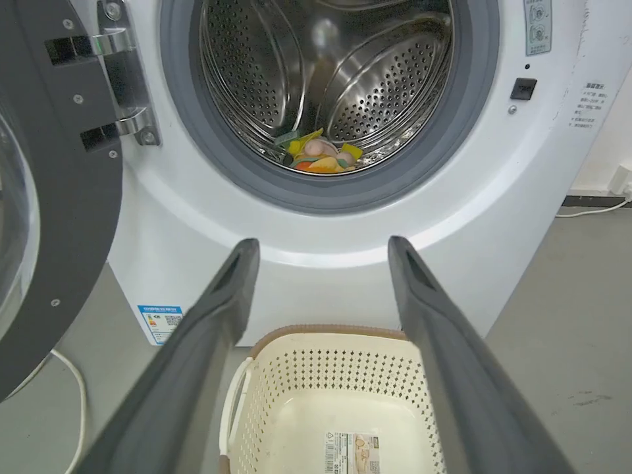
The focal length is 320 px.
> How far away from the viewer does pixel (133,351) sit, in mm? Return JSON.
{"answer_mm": 617}
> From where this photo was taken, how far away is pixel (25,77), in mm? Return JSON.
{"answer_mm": 238}
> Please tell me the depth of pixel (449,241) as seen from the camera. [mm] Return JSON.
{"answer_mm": 427}
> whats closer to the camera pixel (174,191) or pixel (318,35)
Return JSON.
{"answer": "pixel (174,191)"}
